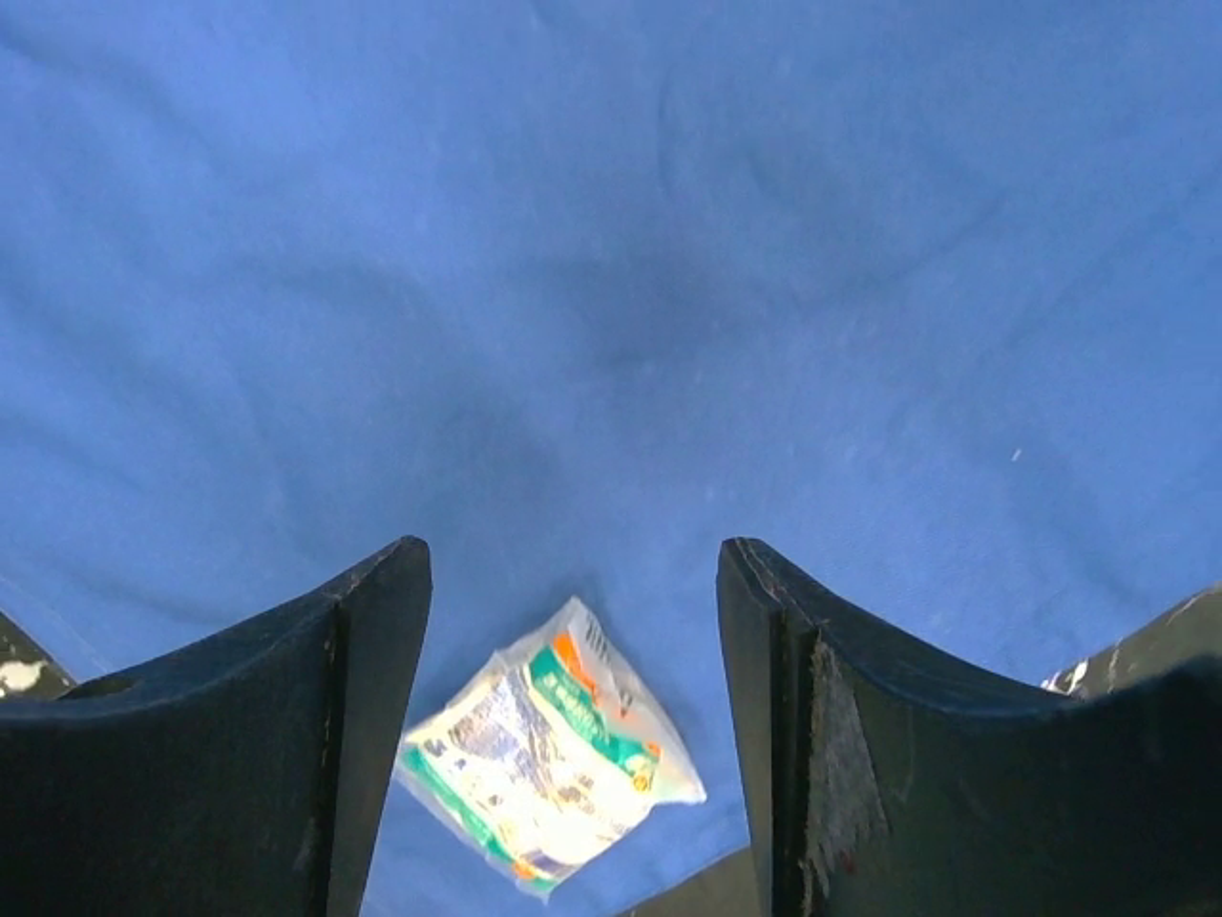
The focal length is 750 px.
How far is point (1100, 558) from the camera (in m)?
0.239
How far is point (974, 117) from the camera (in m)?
0.202
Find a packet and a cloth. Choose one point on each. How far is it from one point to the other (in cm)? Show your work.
Packet: at (554, 753), depth: about 25.7 cm
Cloth: at (566, 291), depth: about 22.7 cm
Offset across the image: about 15.1 cm
Depth offset = 25.7 - 22.7 = 3.0 cm
Distance = sqrt(offset across the image^2 + depth offset^2) = sqrt(15.1^2 + 3.0^2) = 15.4 cm
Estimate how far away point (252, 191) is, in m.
0.225
